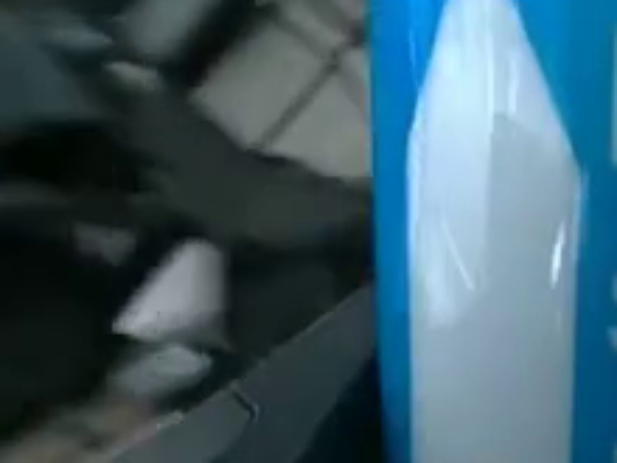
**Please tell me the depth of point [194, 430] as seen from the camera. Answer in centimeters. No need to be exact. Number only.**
7

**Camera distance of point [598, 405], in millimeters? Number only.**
64

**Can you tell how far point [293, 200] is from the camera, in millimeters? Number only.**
231

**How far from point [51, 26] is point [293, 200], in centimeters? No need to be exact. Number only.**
7

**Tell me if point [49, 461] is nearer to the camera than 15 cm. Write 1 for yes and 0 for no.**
0

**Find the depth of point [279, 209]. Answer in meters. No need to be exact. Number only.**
0.23

